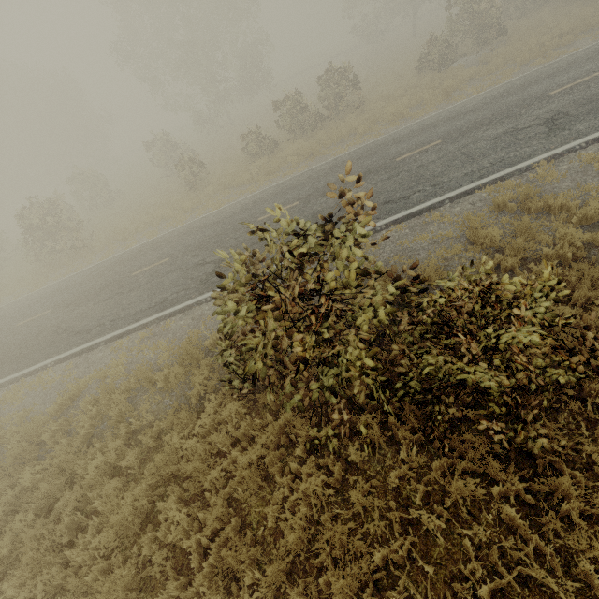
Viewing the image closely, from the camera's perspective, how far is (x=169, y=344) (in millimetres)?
8562

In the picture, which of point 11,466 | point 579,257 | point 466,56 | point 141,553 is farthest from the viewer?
point 466,56

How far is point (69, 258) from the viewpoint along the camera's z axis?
1892cm

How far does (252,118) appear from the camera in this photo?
30953mm

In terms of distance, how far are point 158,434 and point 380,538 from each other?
508cm

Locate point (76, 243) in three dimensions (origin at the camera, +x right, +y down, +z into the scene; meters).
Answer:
(-13.50, -3.37, 18.11)

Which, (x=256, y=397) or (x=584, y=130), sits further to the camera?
(x=584, y=130)

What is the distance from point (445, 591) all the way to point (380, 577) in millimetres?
759

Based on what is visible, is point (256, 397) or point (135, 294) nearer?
point (256, 397)

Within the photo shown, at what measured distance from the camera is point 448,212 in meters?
8.42

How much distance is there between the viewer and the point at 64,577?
5062 mm

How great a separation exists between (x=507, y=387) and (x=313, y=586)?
3.40 m

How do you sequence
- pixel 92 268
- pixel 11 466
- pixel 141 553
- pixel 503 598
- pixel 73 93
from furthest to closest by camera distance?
pixel 73 93, pixel 92 268, pixel 11 466, pixel 141 553, pixel 503 598

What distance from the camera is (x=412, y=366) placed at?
3.99 meters

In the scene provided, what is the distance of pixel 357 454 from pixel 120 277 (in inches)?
486

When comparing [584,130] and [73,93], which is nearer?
[584,130]

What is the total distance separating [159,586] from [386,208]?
10.0 metres

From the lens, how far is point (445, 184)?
30.1 ft

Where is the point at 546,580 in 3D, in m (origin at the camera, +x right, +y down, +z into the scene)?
(2.66, 3.04, 3.23)

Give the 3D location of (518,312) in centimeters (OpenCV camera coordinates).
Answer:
(232, 13, 317)

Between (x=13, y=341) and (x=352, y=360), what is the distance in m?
14.8

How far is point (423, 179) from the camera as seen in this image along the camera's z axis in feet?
32.3

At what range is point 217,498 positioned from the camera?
4.99 meters
